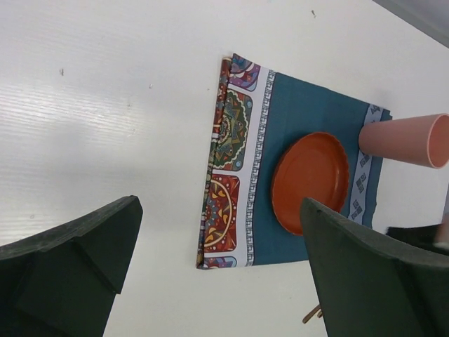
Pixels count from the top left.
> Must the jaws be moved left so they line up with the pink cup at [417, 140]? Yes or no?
no
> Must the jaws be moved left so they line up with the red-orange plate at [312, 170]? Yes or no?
no
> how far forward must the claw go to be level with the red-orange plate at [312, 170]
About 21.7 cm.
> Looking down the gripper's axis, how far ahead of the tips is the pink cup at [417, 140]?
Close to 22.4 cm.
